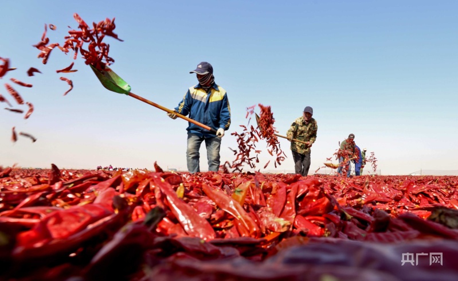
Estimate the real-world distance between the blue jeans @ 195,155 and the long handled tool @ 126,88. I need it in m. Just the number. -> 1.26
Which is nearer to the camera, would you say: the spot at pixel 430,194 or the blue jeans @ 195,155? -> spot at pixel 430,194
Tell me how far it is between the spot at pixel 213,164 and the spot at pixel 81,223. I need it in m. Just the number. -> 2.87
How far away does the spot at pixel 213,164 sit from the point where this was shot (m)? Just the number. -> 4.06
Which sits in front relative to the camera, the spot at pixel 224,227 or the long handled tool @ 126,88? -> spot at pixel 224,227
